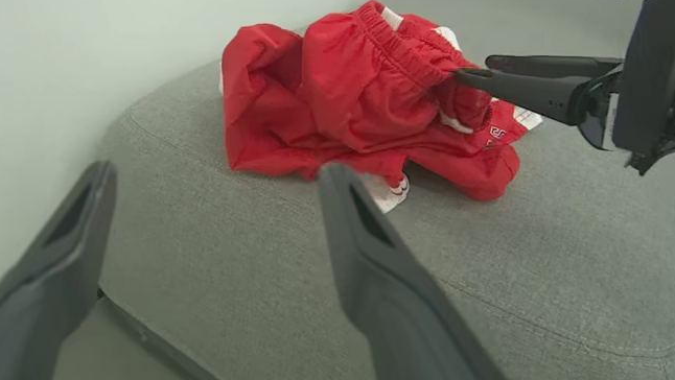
Operator: Which is more close to camera, the spot at 352,259 or the seat near 486,264?
Robot: the spot at 352,259
Operator: Which is more close to camera, the spot at 224,13 or the clothing near 362,95?
Robot: the clothing near 362,95
Operator: Which is more close to camera, the spot at 109,115 or the spot at 573,206?
Robot: the spot at 573,206
